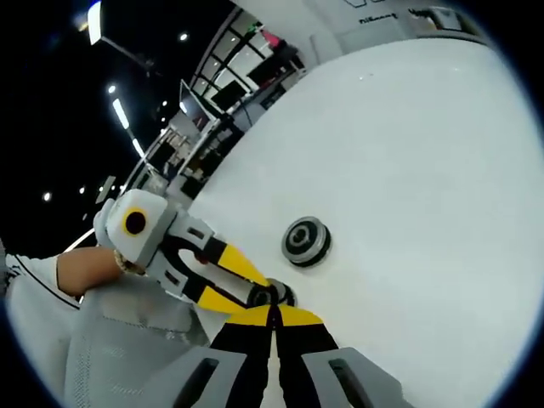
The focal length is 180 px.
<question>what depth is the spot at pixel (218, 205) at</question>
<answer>0.372 metres.</answer>
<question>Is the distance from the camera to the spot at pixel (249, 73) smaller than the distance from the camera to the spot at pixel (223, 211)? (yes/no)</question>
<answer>No.</answer>
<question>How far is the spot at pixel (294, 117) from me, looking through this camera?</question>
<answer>0.393 metres.</answer>
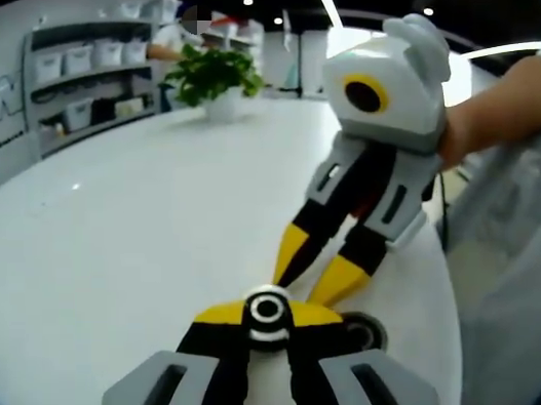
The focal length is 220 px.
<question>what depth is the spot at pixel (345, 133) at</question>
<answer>0.157 metres.</answer>
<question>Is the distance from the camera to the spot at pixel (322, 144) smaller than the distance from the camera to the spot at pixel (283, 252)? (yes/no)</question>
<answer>No.</answer>
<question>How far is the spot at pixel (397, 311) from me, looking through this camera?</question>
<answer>0.131 metres.</answer>
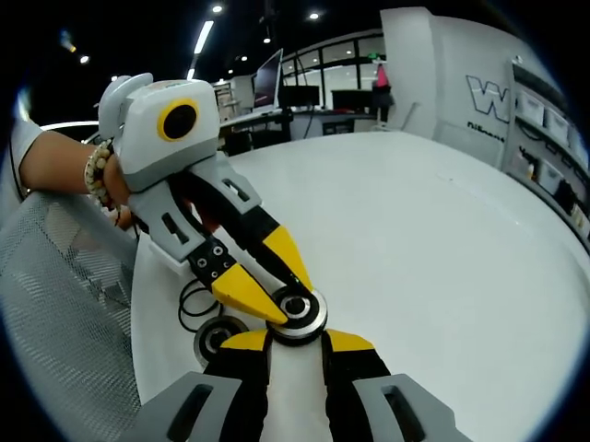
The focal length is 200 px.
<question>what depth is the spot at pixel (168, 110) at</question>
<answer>0.074 metres.</answer>
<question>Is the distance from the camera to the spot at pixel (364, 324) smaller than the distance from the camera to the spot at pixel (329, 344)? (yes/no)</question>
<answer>No.</answer>
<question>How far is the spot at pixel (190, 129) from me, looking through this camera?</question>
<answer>0.096 metres.</answer>
